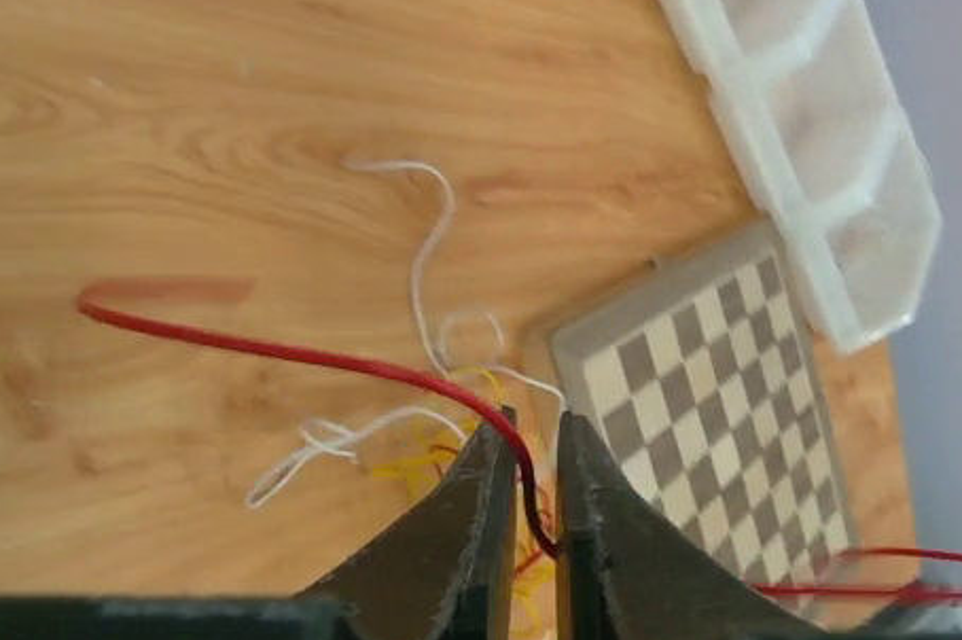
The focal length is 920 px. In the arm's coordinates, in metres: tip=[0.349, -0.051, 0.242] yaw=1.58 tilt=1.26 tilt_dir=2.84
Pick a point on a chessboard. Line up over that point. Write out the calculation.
Chessboard: pixel (685, 365)
Going straight down, the gripper lands at: (45, 481)
Error right in the image ≈ 0.356 m
Error up in the image ≈ 0.093 m
Image right, in the arm's axes = (cos(yaw), sin(yaw)) = (cos(1.58), sin(1.58)) = (-0.009, 1.000)
Image up, in the arm's axes = (-sin(yaw), cos(yaw)) = (-1.000, -0.009)
Move = error right × image right + error up × image up = 0.356 × (-0.009, 1.000) + 0.093 × (-1.000, -0.009) = (-0.096, 0.355) m
Target = tip + move = (0.349, -0.051) + (-0.096, 0.355) = (0.253, 0.304) m
Length of the move = √((-0.096)² + 0.355²) = 0.368 m
Lined up before moving (within 0.02 m)? 0.368 ≥ 0.02, so no
